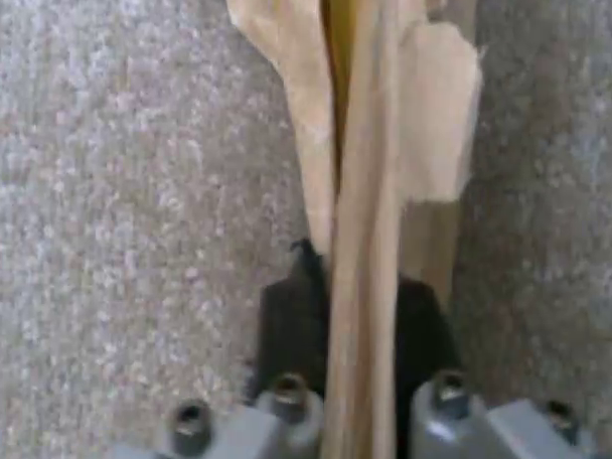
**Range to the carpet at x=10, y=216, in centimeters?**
About 13.5 cm.

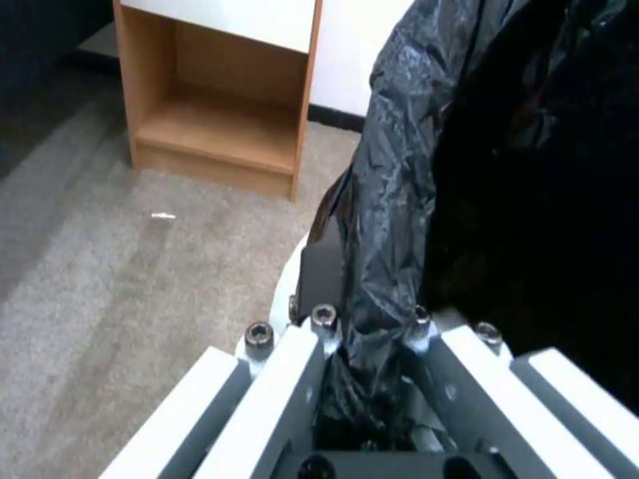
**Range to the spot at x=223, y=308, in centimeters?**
About 58.3 cm.

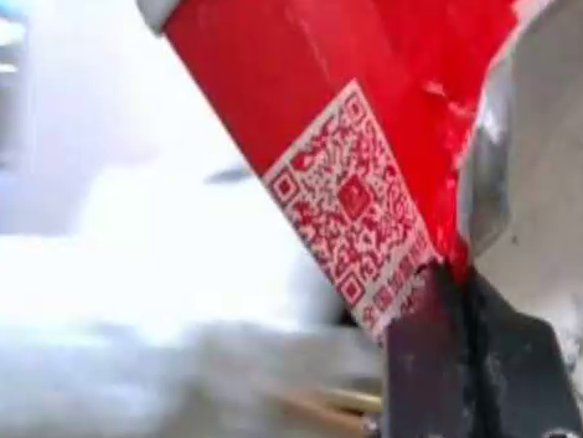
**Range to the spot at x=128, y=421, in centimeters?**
About 94.2 cm.

